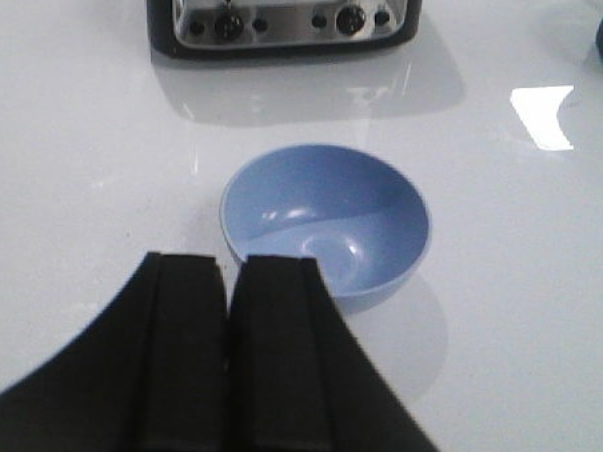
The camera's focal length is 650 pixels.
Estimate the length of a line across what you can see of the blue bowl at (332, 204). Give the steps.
True size ≈ 13.3 cm
Edges: (231, 180), (424, 252)
Size in the image = √((424 − 231)² + (252 − 180)²) = 206 px
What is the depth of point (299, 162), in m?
0.474
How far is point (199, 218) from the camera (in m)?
0.494
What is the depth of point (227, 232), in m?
0.426
